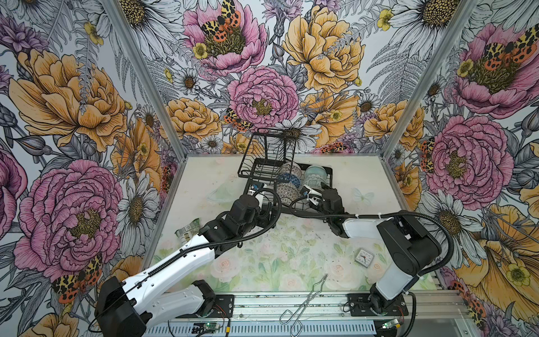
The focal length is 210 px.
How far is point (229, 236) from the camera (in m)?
0.535
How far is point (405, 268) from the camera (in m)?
0.492
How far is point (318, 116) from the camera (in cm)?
108.8
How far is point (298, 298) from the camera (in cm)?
78.8
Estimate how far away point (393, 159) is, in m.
1.212
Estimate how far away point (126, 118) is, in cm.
81.2
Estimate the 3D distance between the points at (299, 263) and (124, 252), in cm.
66.6
